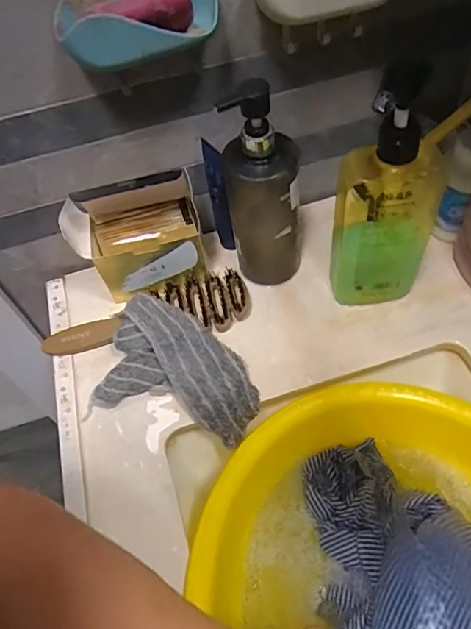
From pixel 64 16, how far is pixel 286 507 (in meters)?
0.451

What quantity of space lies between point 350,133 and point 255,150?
0.154 metres

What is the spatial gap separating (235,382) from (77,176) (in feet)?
0.820

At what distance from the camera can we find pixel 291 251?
19.89 inches

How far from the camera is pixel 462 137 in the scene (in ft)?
1.549

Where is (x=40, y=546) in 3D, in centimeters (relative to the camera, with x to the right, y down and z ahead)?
(-9.6, 11.5, 24.6)

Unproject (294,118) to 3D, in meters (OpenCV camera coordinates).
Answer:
(0.064, -0.212, 0.521)

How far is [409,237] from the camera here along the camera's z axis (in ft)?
1.366

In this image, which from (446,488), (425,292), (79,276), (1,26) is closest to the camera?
(1,26)

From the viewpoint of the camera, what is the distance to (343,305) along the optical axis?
0.504 metres

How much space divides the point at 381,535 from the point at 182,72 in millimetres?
447

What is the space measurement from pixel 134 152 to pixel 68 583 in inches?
14.70

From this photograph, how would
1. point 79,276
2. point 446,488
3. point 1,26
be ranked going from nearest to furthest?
point 1,26
point 446,488
point 79,276

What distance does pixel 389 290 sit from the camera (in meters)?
0.483

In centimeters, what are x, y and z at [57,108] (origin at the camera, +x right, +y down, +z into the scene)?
(-15.3, -17.7, 42.6)

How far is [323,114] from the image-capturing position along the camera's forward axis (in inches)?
20.59

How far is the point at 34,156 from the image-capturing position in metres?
0.450

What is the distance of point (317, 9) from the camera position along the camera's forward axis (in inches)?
15.52

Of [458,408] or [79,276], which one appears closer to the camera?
[458,408]

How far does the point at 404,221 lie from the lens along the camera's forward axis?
403mm

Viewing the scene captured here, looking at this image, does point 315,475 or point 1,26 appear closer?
point 1,26

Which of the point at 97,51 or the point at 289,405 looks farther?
the point at 289,405

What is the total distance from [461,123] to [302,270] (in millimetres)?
215
